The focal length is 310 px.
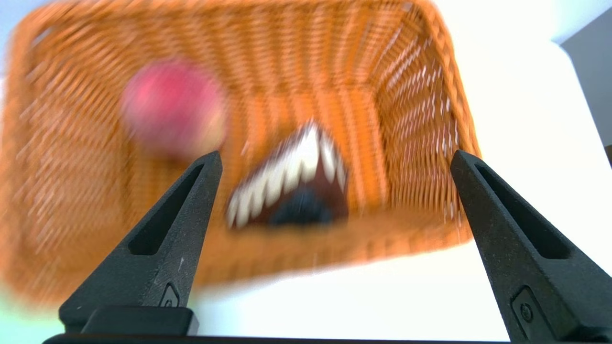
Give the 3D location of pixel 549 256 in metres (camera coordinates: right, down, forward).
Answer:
(0.060, 0.021, 0.077)

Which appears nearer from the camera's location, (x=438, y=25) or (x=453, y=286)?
(x=438, y=25)

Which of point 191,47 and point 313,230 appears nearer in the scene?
point 313,230

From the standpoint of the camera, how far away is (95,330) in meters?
0.05

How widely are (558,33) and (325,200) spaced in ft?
1.09

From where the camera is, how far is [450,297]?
26.6 centimetres

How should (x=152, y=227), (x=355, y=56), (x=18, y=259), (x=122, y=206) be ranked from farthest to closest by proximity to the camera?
(x=355, y=56)
(x=122, y=206)
(x=18, y=259)
(x=152, y=227)

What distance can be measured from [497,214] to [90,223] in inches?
9.61

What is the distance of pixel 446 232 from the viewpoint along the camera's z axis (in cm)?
19.2

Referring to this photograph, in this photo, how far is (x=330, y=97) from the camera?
0.940 ft

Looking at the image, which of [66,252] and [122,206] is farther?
[122,206]

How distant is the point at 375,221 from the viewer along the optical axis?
0.23m

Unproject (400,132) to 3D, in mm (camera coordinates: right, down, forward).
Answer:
(78, -36, 263)

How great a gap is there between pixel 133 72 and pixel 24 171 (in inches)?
4.37

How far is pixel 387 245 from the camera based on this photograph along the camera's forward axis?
0.18 meters

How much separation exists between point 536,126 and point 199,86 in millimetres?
328

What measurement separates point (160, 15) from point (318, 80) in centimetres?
13.5

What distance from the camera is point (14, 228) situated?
6.90 inches

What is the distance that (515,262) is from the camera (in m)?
0.08

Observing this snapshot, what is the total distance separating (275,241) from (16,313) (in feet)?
0.70

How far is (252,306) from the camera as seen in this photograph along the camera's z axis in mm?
251

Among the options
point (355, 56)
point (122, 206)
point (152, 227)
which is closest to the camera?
point (152, 227)

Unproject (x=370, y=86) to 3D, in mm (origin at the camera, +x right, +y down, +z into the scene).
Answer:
(58, -82, 290)
